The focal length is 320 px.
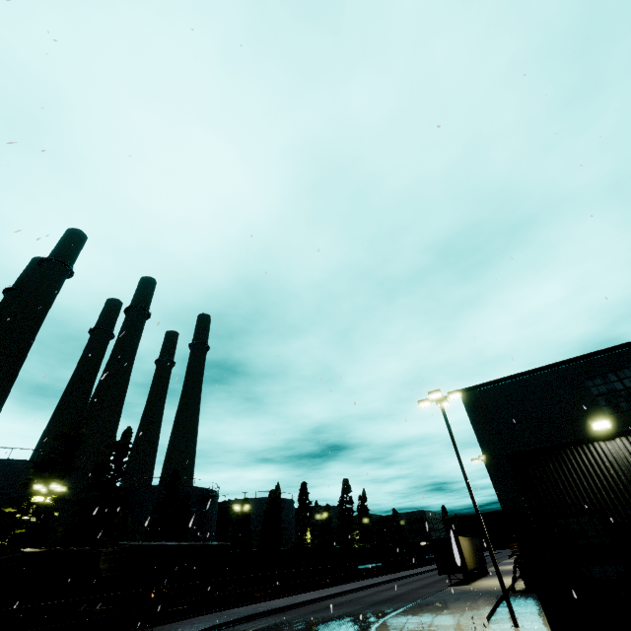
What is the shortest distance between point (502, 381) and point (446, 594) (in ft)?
68.8

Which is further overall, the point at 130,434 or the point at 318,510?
the point at 318,510

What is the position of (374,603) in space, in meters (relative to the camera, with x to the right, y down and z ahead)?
(4.55, 22.35, 24.45)

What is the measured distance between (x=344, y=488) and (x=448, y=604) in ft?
215

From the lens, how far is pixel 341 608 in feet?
77.6

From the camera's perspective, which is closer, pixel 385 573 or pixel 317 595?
pixel 317 595

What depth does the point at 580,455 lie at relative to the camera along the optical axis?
1053 cm

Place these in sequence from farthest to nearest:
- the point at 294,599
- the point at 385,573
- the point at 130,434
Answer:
the point at 385,573 → the point at 130,434 → the point at 294,599

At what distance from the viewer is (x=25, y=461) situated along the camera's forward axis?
32.0m

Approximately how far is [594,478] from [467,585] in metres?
25.6

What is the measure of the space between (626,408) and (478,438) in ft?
15.5

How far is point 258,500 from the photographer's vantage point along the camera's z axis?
6178cm

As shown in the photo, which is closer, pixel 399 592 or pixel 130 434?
pixel 399 592

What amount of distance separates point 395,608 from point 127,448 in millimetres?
31368

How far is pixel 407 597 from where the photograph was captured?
84.7 feet

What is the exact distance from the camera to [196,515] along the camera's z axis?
47.4 metres

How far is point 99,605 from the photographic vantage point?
70.1ft

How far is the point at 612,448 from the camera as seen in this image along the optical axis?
1021 centimetres

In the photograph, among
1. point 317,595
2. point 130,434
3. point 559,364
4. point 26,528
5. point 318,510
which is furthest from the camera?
point 318,510

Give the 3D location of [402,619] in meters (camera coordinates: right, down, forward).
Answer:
(4.45, 15.50, 16.08)

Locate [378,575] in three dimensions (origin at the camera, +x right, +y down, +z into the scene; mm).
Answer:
(11013, 45701, 55500)

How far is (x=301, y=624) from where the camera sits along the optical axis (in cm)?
1928

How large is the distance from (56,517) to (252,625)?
82.6 ft
